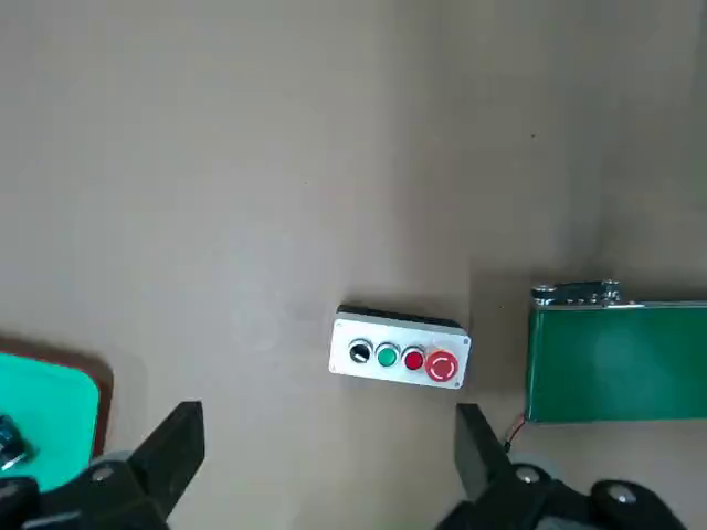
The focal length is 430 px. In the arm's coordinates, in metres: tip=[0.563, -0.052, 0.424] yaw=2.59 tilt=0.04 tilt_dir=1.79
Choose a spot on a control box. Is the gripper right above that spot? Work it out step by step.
Control box: at (399, 351)
Where the gripper would land: (345, 259)
Error right in the picture ≈ 0.065 m
Error up in the picture ≈ -0.106 m
Picture right, in the arm's axes = (cos(yaw), sin(yaw)) = (cos(2.59), sin(2.59)) = (-0.852, 0.524)
Picture up, in the arm's axes = (-sin(yaw), cos(yaw)) = (-0.524, -0.852)
Move = error right × picture right + error up × picture up = 0.065 × (-0.852, 0.524) + (-0.106) × (-0.524, -0.852) = (0.000, 0.124) m
New position = tip + move = (0.563, -0.052) + (0.000, 0.124) = (0.563, 0.072) m
Length of the move = √(0.000² + 0.124²) = 0.124 m
Lined up (within 0.02 m)? 0.124 ≥ 0.02, so no
